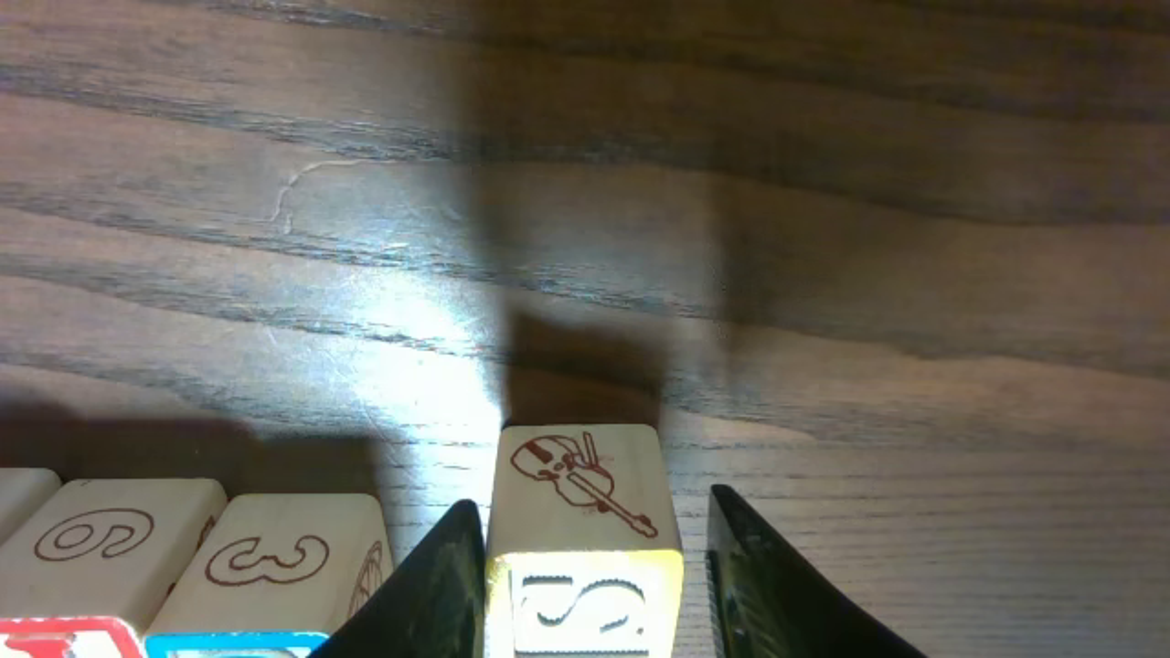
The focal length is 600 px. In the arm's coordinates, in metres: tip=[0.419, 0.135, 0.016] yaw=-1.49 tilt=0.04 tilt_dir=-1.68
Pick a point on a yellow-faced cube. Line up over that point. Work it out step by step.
Yellow-faced cube: at (582, 529)
Spot straight below the gripper: (577, 543)
Error right in the picture ≈ 0.001 m
Error up in the picture ≈ 0.007 m
Picture right, in the arm's axes = (cos(yaw), sin(yaw)) = (cos(-1.49), sin(-1.49)) = (0.081, -0.997)
Picture up, in the arm's axes = (-sin(yaw), cos(yaw)) = (0.997, 0.081)
Move = error right · picture right + error up · picture up = 0.001 · (0.081, -0.997) + 0.007 · (0.997, 0.081) = (0.007, 0.000) m
New position = tip + move = (0.419, 0.135) + (0.007, 0.000) = (0.426, 0.135) m
Length of the move = √(0.007² + 0.000²) = 0.007 m
Lined up before the move (within 0.02 m)? 0.007 < 0.02, so yes
